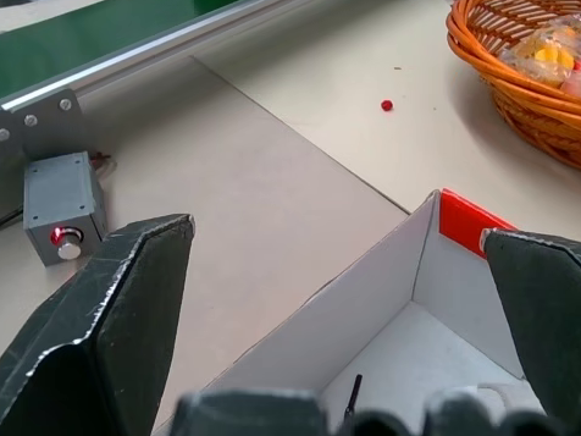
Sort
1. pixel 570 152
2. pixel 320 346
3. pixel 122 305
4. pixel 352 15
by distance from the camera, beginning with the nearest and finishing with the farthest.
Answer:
1. pixel 122 305
2. pixel 320 346
3. pixel 570 152
4. pixel 352 15

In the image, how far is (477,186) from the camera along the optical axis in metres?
0.33

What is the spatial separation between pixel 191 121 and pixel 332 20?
8.85 inches

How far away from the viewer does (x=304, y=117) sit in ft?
1.29

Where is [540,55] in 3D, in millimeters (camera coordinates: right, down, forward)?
(191, -124, 357)

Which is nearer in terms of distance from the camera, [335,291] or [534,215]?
[335,291]

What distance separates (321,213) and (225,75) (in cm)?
19.3

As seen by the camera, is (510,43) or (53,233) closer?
(53,233)

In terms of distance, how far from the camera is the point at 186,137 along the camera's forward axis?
37.4cm

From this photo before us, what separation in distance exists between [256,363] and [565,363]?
10.6 cm

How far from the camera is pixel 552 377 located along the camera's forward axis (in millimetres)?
78

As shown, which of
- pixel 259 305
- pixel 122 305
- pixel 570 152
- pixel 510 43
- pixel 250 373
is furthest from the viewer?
pixel 510 43

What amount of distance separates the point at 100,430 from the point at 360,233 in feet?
0.82

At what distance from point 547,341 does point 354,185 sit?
0.857ft

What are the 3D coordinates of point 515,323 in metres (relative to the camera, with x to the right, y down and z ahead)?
(0.043, 0.020, 0.090)

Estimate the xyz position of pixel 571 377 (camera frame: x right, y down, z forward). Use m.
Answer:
(0.043, 0.025, 0.072)

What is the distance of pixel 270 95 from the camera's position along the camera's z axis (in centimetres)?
41.5

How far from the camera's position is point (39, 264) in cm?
28.5

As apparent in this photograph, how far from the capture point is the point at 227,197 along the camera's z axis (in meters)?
0.33

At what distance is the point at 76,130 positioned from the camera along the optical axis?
1.045 ft

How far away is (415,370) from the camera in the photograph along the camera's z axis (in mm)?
235

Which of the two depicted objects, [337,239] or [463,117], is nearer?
[337,239]

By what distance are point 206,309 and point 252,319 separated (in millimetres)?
26
